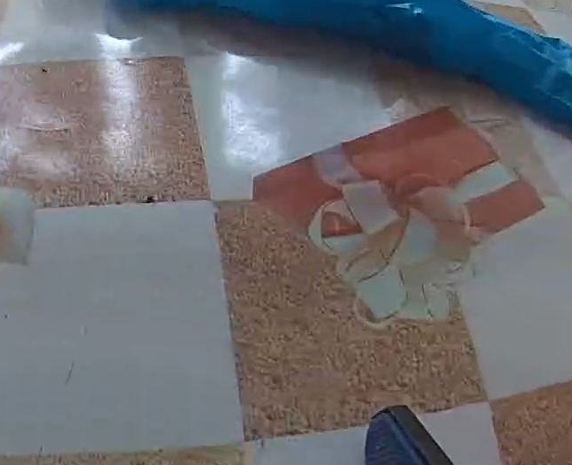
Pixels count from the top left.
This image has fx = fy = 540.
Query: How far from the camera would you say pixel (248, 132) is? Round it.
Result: 16 centimetres
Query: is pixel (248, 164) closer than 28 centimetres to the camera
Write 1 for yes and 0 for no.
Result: 1
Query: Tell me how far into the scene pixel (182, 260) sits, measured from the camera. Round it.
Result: 13 centimetres
